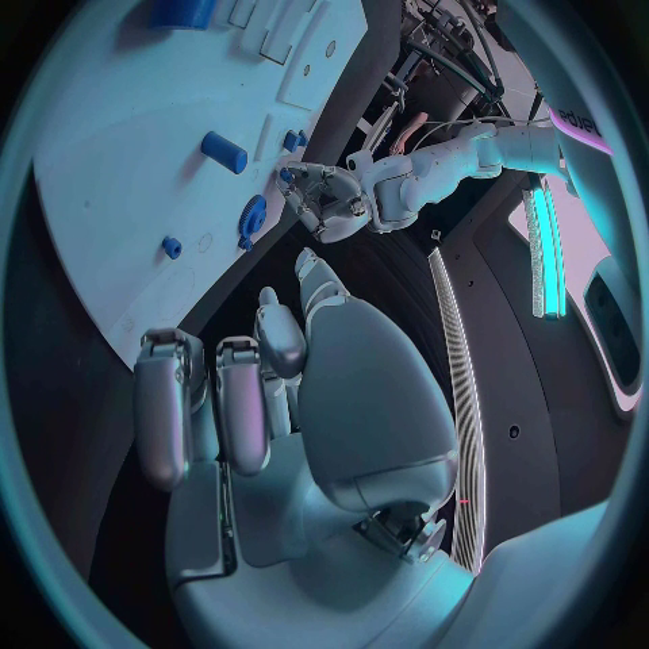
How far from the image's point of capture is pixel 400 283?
1.91m

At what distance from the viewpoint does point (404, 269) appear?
2.14 meters

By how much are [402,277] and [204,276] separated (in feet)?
7.00

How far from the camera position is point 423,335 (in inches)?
68.85

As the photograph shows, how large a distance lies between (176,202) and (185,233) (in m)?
0.04

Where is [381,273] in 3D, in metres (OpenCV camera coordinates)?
(0.637, -0.409, 1.763)

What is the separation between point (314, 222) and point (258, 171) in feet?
0.34

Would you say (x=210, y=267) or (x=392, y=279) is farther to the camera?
(x=392, y=279)

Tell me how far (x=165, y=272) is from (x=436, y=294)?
3.16 m

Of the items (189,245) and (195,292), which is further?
(195,292)

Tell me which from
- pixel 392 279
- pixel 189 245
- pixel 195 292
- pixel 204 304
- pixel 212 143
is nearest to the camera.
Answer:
pixel 212 143

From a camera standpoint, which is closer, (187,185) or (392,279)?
(187,185)

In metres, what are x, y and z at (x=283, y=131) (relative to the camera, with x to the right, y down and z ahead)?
(-0.049, -0.209, 0.191)

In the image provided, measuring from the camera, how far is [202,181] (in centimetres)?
12.5

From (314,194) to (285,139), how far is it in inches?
3.41

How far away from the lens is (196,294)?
0.23m

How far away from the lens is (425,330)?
181.0 cm

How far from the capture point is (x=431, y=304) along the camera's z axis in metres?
2.24

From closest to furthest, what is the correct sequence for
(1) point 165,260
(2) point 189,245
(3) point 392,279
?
(1) point 165,260 → (2) point 189,245 → (3) point 392,279

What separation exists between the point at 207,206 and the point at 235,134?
0.216ft

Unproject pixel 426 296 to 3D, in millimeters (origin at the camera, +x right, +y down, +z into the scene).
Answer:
(1458, -296, 2213)

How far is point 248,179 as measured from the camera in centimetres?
20.1

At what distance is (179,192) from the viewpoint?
105mm
